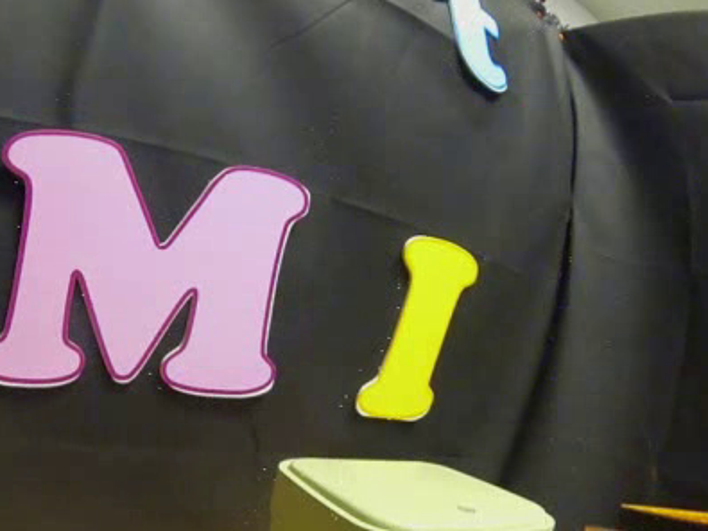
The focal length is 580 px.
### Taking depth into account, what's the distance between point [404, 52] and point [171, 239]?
43.5 cm

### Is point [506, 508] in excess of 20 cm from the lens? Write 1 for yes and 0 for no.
1

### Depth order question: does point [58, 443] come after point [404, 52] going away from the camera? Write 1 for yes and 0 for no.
0

